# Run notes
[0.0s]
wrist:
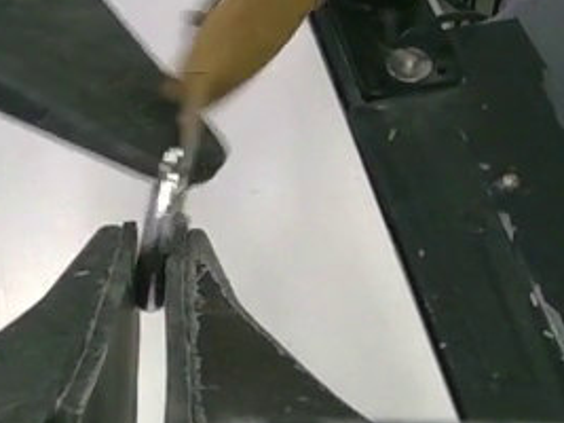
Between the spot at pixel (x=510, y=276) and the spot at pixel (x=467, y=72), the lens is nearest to the spot at pixel (x=510, y=276).
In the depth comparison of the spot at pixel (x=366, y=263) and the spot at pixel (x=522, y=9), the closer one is the spot at pixel (x=366, y=263).
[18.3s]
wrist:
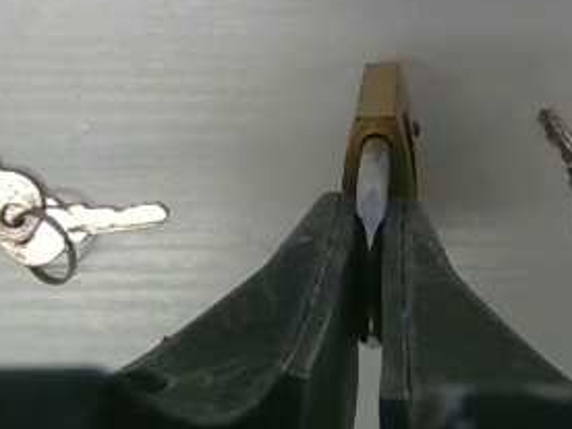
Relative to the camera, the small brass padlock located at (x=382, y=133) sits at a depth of 14.8 cm.
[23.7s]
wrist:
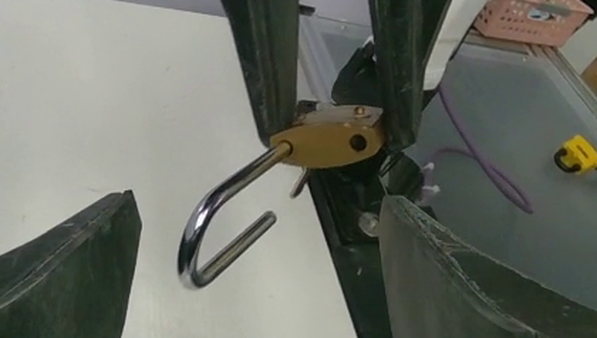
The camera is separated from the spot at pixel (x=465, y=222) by 69.3 cm.
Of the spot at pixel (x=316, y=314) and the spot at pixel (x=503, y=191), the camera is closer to the spot at pixel (x=316, y=314).
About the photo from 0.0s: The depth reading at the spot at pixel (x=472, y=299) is 52.6 cm.
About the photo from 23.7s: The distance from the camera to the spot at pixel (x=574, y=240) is 74.1 cm.
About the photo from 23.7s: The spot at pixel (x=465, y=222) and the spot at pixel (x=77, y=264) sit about 63.1 cm from each other.
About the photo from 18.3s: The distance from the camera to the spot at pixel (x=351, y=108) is 18.7 cm.
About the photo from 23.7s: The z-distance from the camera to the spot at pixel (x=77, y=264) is 10.4 cm.
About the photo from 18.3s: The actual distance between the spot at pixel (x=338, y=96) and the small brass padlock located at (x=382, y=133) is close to 4.0 cm.
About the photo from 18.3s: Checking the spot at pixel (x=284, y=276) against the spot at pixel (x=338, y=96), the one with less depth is the spot at pixel (x=284, y=276).
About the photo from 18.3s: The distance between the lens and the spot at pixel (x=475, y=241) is 19.4 cm.
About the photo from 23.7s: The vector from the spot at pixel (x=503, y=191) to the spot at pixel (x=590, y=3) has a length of 123.5 cm.
